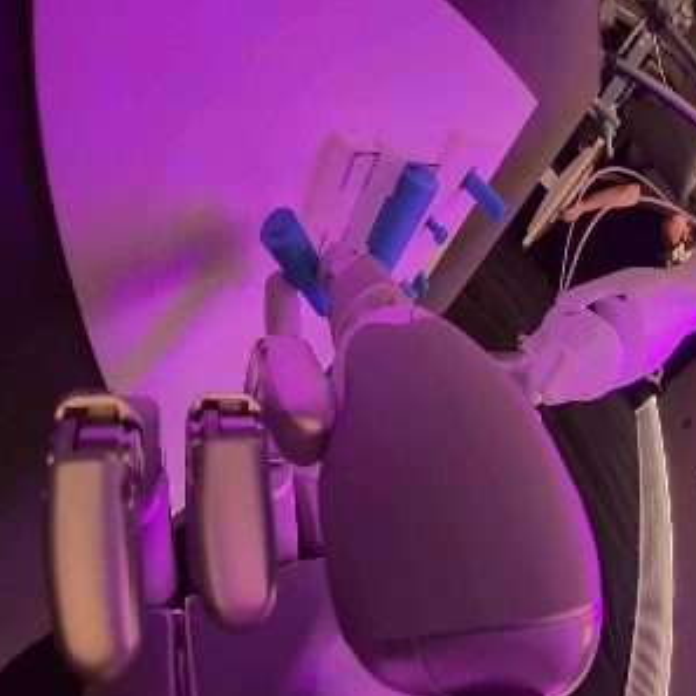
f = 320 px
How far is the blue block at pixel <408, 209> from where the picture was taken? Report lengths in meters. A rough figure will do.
0.16 m.
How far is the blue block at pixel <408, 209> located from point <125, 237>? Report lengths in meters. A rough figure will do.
0.13 m.
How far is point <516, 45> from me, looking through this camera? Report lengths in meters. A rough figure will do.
0.17 m.
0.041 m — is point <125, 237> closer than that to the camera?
No.
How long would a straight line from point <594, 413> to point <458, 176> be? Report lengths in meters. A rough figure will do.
2.14 m.
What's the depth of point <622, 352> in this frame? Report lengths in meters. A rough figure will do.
0.29 m.
